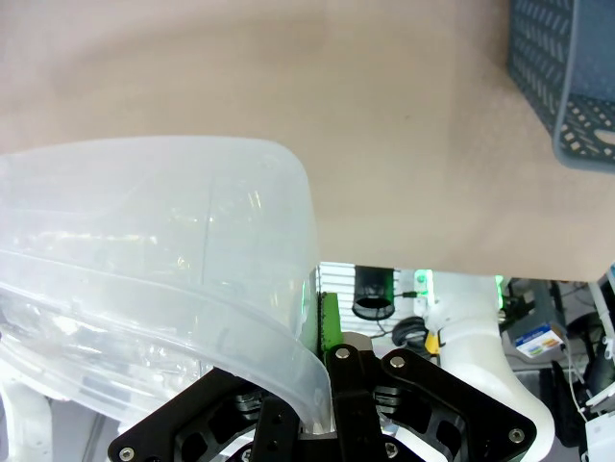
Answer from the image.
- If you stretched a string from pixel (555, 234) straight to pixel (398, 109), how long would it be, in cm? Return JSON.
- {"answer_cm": 27.6}
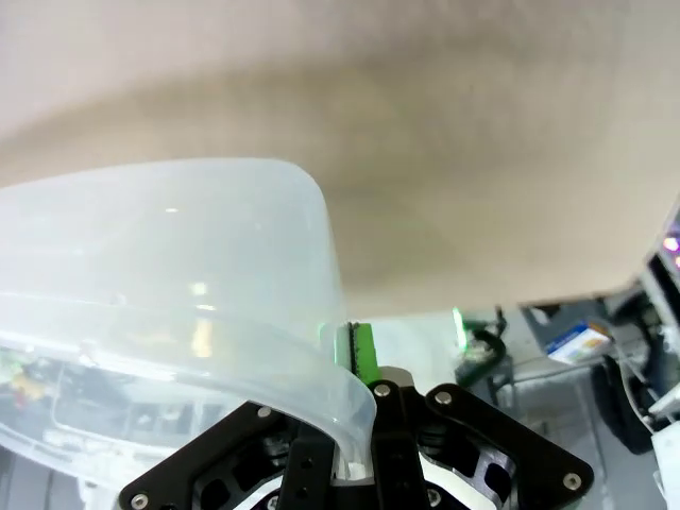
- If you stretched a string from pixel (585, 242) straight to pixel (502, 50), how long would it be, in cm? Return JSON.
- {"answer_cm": 15.7}
